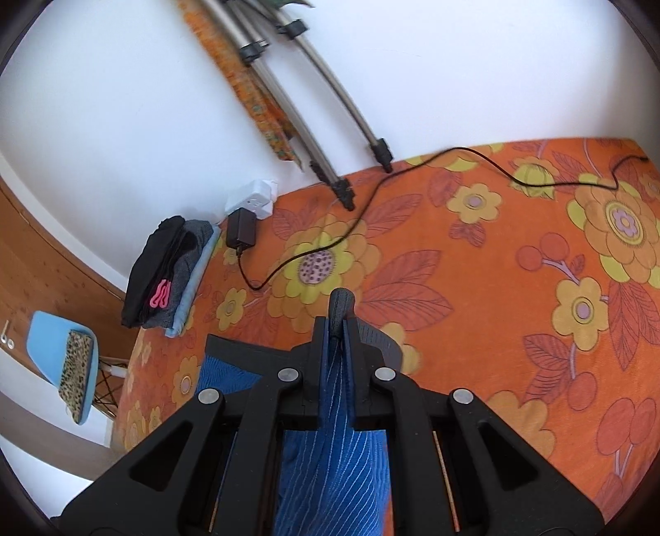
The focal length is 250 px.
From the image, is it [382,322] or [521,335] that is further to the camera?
[382,322]

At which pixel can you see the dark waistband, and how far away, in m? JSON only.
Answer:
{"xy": [342, 305], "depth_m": 0.132}

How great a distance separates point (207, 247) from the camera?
1.673 feet

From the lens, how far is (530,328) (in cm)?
16.2

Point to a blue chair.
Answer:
[61,353]

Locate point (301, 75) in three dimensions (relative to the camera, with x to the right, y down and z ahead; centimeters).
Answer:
(-4.1, -24.8, 27.3)

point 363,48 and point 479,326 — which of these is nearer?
point 479,326

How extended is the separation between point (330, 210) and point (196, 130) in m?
0.292

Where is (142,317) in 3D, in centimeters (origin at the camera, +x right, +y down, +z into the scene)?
(-34.4, 10.4, 35.9)

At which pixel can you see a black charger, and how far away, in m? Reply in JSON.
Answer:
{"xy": [241, 229], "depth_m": 0.410}

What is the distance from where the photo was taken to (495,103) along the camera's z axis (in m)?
0.243

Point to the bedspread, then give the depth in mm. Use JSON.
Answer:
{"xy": [536, 288], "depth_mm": 176}

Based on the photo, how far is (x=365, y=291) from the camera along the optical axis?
0.271m

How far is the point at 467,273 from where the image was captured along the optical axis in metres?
0.223

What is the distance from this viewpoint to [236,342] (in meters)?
0.318

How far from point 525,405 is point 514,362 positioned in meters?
0.039

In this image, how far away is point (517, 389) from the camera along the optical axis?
0.142 meters

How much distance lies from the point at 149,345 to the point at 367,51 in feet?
2.368

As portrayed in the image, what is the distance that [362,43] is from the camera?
0.743ft

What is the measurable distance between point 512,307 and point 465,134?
10.08 inches

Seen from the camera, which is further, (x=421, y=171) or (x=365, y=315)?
(x=421, y=171)
